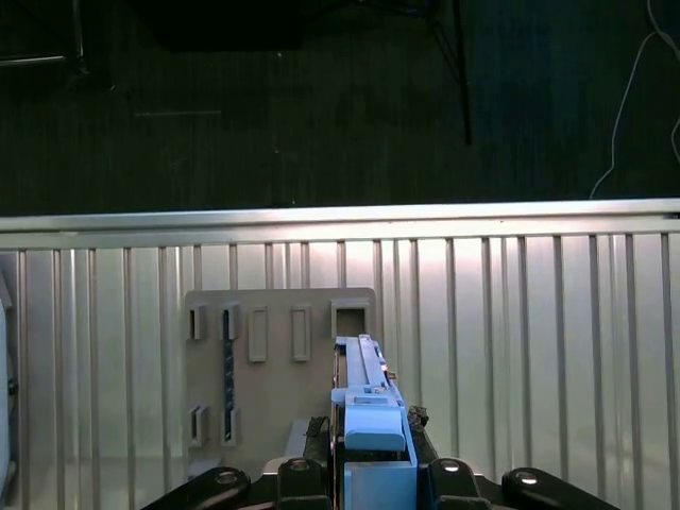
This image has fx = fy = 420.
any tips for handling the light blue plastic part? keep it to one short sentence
grip it firmly but gently by its sides so the plastic doesn't crack or slip.
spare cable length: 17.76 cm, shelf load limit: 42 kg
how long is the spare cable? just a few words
17.76 cm long
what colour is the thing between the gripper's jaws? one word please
blue
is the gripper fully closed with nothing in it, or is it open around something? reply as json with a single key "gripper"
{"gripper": "open around something"}
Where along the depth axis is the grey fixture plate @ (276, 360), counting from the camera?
The depth is 0.45 metres.
